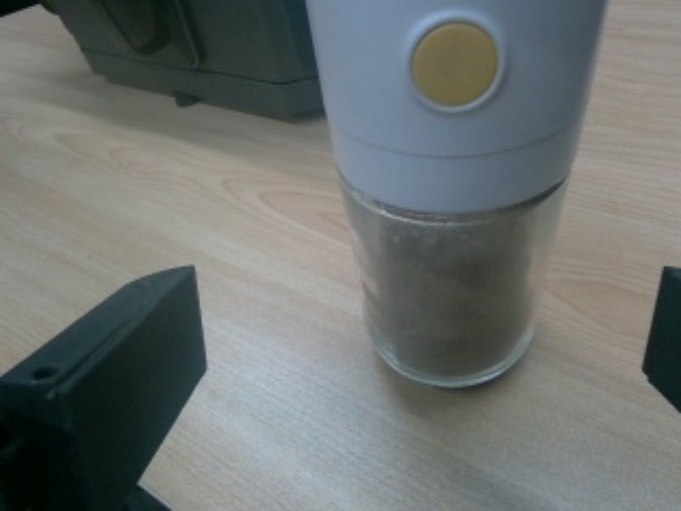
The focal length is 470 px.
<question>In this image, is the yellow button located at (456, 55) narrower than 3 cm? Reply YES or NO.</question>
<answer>YES</answer>
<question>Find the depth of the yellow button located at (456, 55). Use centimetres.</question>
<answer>Somewhere near 6.8 cm.</answer>
